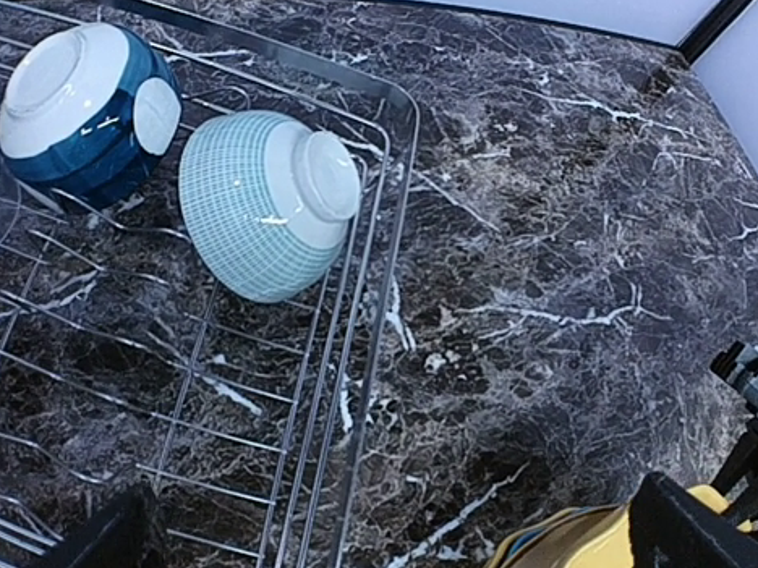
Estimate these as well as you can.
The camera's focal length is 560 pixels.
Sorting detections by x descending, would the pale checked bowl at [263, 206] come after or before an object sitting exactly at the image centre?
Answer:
After
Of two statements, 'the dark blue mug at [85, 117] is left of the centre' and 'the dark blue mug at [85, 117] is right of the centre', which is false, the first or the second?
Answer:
The second
